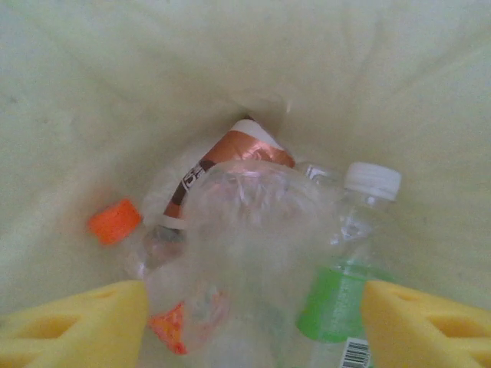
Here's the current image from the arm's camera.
Q: If the gripper swept sideways toward the green-labelled bottle located at (337, 307), which of its sides, right or left, would the gripper reach first, as seen from the camera?
(A) left
(B) right
A: A
Q: If a tool must reach the green-labelled bottle located at (337, 307) from the side not facing the brown-labelled bottle located at (242, 149), is that right or left, from the camera's view?
(A) left
(B) right
A: B
Q: If you rotated this photo by 180 degrees, would the brown-labelled bottle located at (242, 149) be the higher of the two, compared with the green-labelled bottle located at (337, 307)?
(A) no
(B) yes
A: A
